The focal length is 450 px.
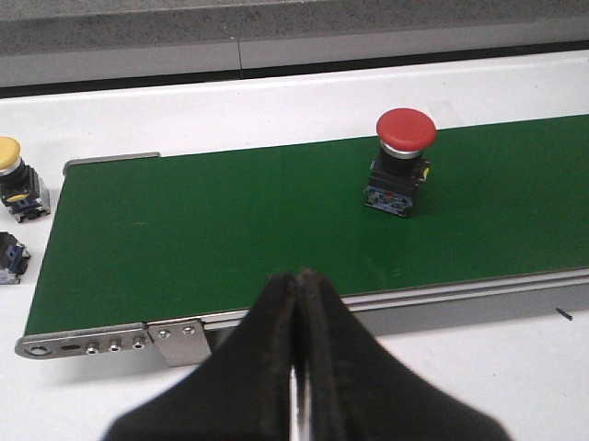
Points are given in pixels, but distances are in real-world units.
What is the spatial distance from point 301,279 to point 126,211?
0.27 metres

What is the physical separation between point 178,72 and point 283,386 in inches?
20.76

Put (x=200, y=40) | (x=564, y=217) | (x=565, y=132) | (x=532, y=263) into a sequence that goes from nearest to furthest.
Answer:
(x=532, y=263) < (x=564, y=217) < (x=565, y=132) < (x=200, y=40)

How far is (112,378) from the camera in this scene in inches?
13.04

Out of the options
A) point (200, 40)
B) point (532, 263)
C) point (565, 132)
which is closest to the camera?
point (532, 263)

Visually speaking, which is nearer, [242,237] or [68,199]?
[242,237]

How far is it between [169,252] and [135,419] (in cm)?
27.2

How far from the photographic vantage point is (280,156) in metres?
0.38

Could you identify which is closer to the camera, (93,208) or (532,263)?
(532,263)

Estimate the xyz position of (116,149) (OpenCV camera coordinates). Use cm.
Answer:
(-19.0, -5.4, 48.1)

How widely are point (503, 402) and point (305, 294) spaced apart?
28.9cm

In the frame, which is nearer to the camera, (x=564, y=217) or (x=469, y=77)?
(x=564, y=217)

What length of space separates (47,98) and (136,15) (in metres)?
0.16

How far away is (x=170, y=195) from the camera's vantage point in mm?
353

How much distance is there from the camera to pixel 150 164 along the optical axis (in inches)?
14.72

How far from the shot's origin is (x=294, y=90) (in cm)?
54.7

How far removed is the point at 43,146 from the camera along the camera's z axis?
1.585 ft

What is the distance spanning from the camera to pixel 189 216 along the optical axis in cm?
34.0

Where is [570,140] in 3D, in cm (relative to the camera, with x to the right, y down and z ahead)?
(23.4, -5.1, 38.8)

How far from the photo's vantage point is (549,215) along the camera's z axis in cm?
33.6

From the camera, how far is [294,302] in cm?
9.9

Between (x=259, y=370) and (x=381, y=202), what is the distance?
27.3 cm

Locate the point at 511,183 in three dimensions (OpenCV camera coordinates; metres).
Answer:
(0.169, -0.013, 0.357)
